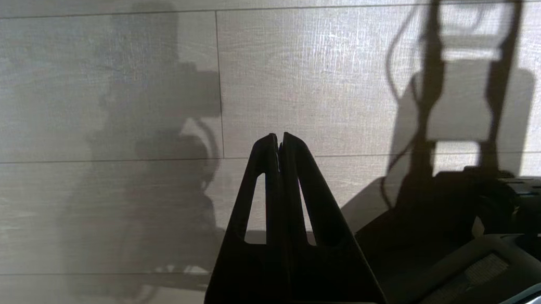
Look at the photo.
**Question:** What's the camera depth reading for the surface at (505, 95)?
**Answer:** about 0.466 m

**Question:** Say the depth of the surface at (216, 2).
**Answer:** about 0.416 m

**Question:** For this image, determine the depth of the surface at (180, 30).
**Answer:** about 0.425 m

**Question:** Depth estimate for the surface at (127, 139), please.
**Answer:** about 0.466 m

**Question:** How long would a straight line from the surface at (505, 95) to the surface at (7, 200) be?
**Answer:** about 0.729 m

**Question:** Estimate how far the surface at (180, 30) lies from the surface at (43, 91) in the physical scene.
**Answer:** about 0.208 m

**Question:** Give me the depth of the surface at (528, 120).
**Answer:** about 0.478 m

